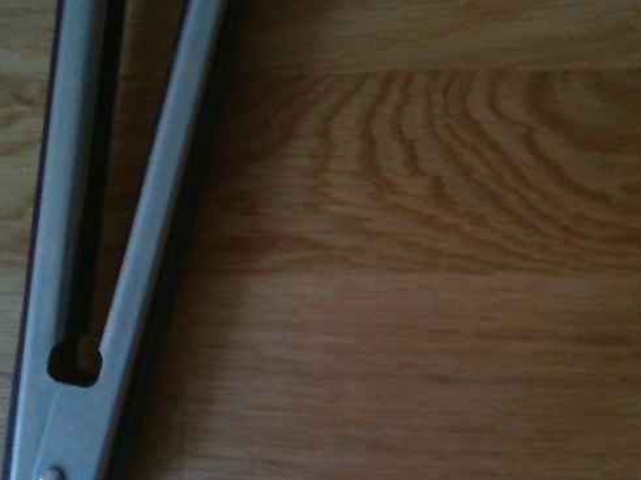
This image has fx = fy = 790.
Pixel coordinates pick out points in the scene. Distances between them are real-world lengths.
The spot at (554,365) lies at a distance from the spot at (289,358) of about 0.05 meters.
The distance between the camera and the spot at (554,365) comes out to 0.16 meters.
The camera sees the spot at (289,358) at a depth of 0.16 meters.
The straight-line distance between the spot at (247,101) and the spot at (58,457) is 0.08 meters.
